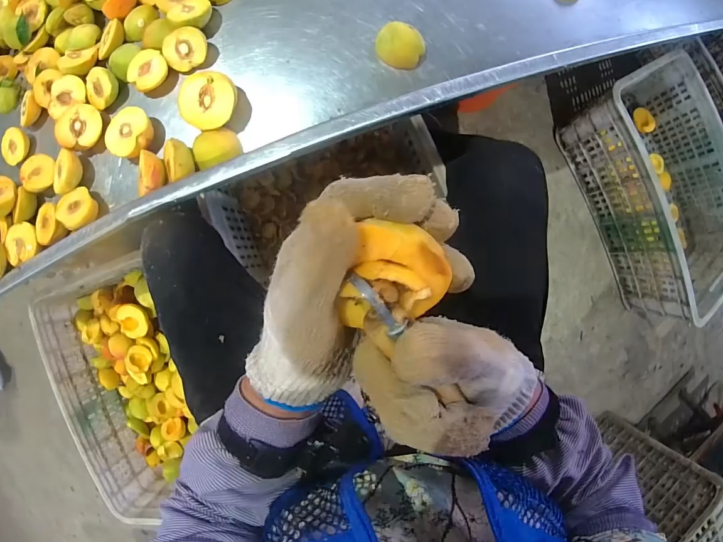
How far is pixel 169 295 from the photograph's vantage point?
377 mm

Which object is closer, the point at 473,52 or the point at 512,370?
the point at 512,370

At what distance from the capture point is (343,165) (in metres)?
0.714

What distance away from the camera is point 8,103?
0.405 meters

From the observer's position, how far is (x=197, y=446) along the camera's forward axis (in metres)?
0.247

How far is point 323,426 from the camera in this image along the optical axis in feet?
0.905

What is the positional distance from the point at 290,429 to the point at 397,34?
419 mm

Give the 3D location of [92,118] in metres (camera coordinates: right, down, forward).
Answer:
(-0.357, -0.198, 0.394)

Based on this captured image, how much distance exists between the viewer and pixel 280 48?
0.415 metres

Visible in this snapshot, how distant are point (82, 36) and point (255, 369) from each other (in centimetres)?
54.1

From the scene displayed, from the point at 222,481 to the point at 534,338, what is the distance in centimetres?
35.8

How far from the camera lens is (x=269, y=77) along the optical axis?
1.380 ft

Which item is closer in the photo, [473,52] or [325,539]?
[325,539]

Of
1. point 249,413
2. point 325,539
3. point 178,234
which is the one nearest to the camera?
point 325,539

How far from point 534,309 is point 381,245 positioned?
0.309 meters

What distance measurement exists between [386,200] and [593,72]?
0.947 m

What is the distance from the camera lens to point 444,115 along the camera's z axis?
2.478 feet

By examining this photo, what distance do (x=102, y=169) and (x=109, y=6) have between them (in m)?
0.247

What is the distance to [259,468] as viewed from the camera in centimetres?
24.0

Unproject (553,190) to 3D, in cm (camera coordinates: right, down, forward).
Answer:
(44.7, -17.0, 80.0)

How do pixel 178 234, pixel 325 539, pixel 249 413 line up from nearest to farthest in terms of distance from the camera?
1. pixel 325 539
2. pixel 249 413
3. pixel 178 234

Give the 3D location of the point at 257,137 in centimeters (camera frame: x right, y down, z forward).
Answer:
(-12.5, -16.1, 43.6)

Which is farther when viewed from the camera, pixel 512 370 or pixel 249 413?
pixel 249 413
